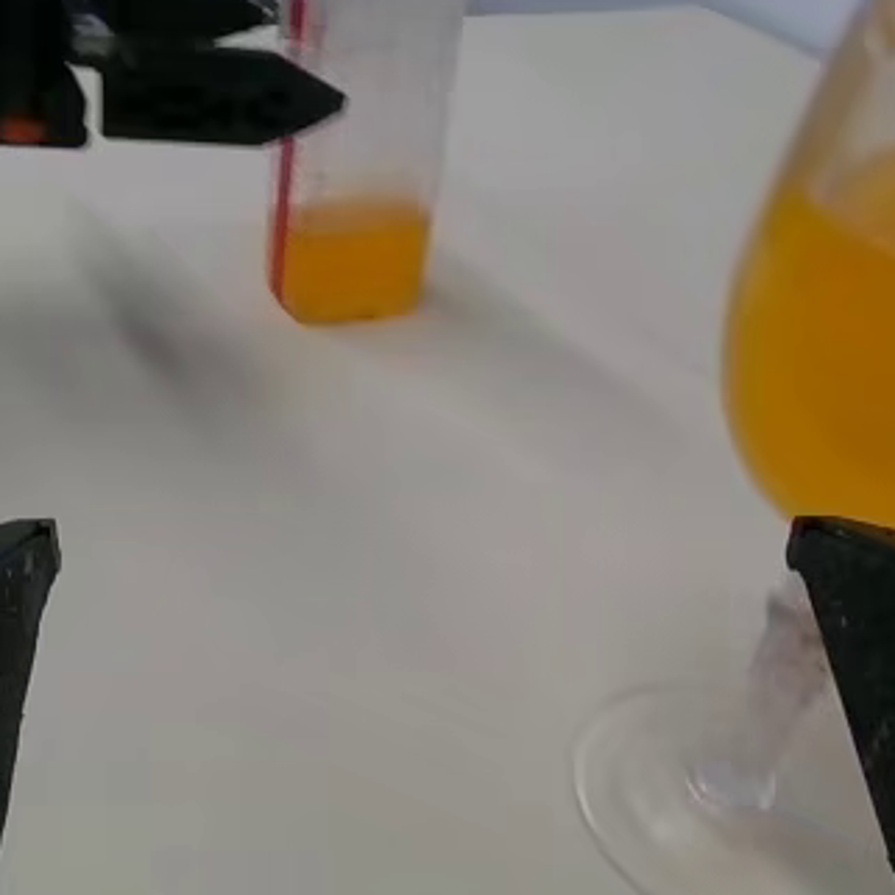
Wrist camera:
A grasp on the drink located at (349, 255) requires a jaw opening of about 6.0 centimeters.
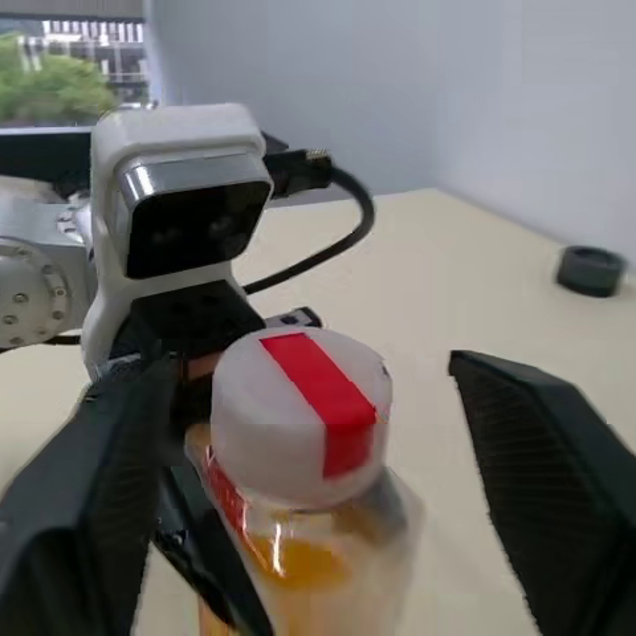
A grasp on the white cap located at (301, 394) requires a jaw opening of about 3.4 centimeters.
